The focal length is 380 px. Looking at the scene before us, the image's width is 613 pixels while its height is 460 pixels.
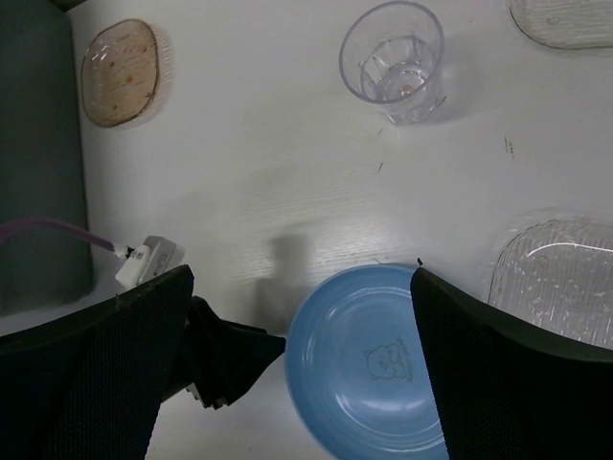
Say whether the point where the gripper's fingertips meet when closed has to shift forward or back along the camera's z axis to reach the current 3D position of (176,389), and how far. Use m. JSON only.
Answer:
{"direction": "forward", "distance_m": 0.162}

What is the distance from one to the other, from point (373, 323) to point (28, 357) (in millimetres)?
335

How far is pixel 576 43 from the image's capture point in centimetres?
32.3

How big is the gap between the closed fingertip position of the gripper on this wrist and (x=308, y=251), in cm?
25.9

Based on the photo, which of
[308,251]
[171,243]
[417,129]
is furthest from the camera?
[308,251]

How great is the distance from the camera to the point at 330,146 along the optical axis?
0.41 metres

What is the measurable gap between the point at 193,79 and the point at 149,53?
0.295 feet

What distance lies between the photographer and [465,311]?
0.10 metres

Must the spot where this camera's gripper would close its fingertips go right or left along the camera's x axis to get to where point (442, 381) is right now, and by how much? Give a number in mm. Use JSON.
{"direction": "right", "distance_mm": 44}

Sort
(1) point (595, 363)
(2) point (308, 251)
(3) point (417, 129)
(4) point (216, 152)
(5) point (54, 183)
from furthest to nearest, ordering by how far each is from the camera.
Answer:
(5) point (54, 183), (4) point (216, 152), (2) point (308, 251), (3) point (417, 129), (1) point (595, 363)

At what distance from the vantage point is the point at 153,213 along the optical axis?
49.4cm

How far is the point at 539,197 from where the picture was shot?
328mm

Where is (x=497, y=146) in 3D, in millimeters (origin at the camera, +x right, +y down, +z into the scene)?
(168, -74, 343)

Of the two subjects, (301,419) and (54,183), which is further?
(54,183)

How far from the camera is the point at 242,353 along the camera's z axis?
1.126ft

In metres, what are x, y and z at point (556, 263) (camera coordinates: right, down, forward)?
(0.208, 0.031, 0.320)

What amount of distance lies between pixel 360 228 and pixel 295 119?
145 millimetres

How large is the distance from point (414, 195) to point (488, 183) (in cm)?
6.8

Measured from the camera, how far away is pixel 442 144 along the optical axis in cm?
36.1

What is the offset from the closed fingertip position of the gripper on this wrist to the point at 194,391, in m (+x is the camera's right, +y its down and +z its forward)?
(-0.096, 0.120, 0.167)

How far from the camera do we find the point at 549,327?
1.047 feet

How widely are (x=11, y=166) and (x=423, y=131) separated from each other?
470 millimetres

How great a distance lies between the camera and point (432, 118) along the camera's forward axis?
14.42 inches

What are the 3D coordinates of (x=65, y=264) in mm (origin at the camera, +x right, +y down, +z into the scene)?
(-328, 50, 489)

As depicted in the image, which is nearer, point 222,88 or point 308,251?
point 308,251

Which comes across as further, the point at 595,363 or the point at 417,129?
the point at 417,129

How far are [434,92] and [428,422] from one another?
30.7 cm
